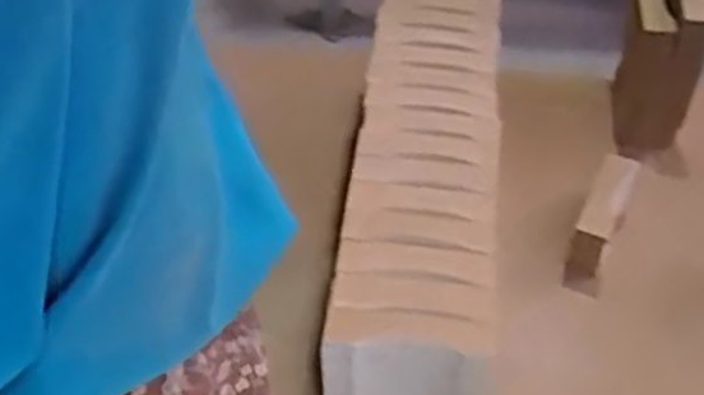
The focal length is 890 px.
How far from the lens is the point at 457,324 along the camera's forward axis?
102.1 cm

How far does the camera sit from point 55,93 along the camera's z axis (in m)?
0.22

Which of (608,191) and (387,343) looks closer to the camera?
(387,343)

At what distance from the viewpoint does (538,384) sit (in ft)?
5.23

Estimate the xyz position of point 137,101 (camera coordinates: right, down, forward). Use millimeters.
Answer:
(-57, -26, 246)

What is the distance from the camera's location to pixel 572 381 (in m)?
1.54

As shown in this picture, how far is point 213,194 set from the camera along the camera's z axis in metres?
0.30

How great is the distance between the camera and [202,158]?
29.7cm

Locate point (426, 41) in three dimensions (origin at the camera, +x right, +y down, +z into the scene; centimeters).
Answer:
(11.9, -24.8, 142.3)

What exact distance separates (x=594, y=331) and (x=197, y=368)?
1.31m

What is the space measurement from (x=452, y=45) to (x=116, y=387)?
1.19 metres

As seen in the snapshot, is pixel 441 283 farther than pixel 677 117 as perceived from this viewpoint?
No

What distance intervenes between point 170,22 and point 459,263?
33.59 inches

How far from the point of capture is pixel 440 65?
1.38m

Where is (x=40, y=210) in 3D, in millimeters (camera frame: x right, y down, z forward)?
(-81, 4, 240)

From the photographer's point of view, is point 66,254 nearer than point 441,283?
Yes

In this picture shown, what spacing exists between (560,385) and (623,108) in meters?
0.55

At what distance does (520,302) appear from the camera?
167.1cm

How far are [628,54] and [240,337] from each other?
5.120 feet

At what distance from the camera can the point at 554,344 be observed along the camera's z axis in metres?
1.56

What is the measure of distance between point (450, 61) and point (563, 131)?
0.54m

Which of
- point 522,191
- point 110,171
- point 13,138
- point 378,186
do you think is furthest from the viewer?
point 522,191

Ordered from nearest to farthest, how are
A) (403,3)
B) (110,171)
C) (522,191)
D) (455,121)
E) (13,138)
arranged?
(13,138) < (110,171) < (455,121) < (403,3) < (522,191)
